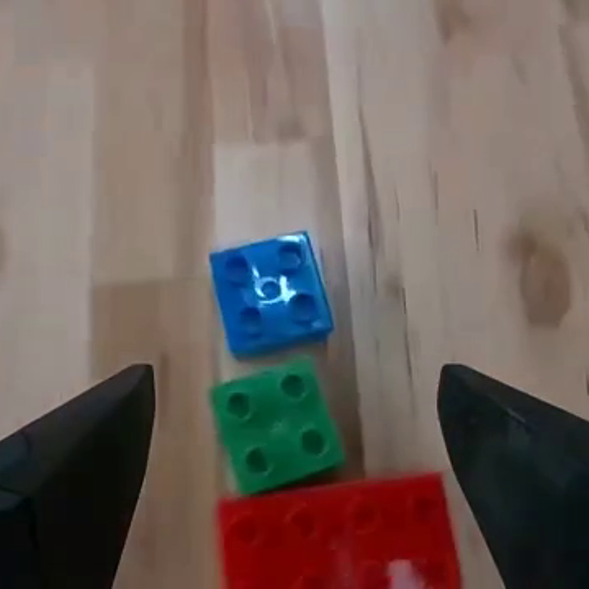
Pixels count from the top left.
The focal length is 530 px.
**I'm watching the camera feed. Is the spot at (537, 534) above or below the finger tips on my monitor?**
below

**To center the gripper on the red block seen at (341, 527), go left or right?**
right

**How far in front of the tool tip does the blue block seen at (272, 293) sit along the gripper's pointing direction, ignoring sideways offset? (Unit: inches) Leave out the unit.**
2.1

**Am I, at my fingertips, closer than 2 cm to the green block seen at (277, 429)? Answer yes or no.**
no

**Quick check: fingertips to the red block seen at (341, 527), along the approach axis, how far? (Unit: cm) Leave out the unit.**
0.6

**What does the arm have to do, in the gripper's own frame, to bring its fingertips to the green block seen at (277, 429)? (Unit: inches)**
0.1 to the left; 1.2 down; 1.2 forward

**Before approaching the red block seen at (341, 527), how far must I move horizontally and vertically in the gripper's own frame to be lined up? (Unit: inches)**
0.4 to the right; 1.6 down

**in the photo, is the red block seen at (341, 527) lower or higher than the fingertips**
lower

